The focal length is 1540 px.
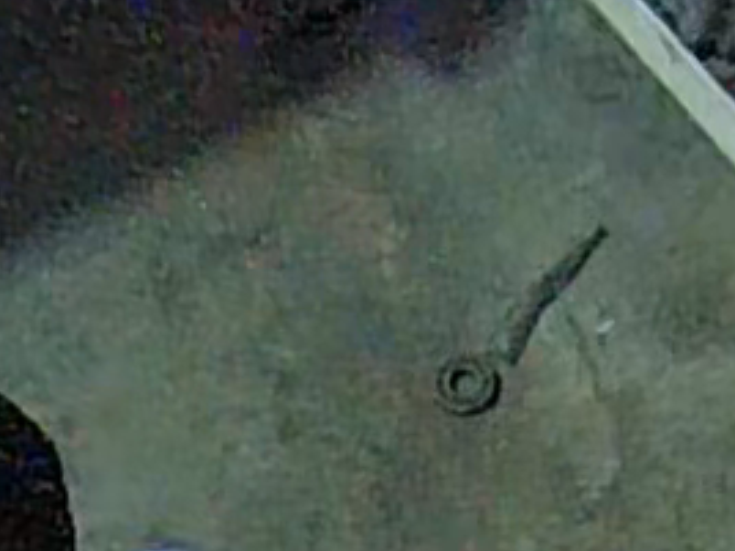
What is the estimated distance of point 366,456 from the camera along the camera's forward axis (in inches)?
31.38

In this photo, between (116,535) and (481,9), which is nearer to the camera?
(116,535)

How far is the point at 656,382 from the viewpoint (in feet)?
2.645

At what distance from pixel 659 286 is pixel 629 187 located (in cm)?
6.3

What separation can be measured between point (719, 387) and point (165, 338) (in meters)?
0.295

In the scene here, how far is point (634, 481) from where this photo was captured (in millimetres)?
781

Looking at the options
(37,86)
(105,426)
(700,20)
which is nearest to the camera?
(700,20)

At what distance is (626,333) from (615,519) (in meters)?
0.105

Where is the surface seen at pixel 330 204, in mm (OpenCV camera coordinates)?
(-21, -40, 877)

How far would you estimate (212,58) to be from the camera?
914mm

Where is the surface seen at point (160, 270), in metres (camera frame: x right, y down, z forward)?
(-0.112, -0.003, 0.857)

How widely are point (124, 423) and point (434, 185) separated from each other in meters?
0.219

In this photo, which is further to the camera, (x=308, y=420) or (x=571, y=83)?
(x=571, y=83)

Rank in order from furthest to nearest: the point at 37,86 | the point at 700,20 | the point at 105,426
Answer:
the point at 37,86 → the point at 105,426 → the point at 700,20

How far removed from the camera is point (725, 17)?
0.706m

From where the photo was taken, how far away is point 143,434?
80.1cm

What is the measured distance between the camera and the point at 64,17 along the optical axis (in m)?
0.895

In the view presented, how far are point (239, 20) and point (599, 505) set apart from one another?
36.0cm

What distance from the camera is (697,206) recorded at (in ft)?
2.787

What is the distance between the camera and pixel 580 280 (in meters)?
0.835

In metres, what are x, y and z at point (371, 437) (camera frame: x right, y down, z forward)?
(0.002, 0.084, 0.802)

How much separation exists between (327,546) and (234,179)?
0.229m
